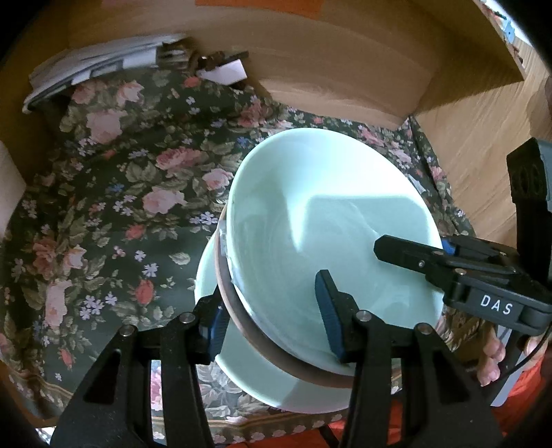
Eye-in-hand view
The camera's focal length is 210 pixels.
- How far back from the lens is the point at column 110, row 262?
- about 5.9 inches
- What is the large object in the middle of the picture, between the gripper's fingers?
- It is a bowl, tilted on its side.
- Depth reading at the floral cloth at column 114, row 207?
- about 7.2 inches
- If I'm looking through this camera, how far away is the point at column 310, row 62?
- about 12.0 inches
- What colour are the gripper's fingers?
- The gripper's fingers are black.
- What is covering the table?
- A dark floral cloth
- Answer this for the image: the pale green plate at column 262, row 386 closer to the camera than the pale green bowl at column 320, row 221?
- yes
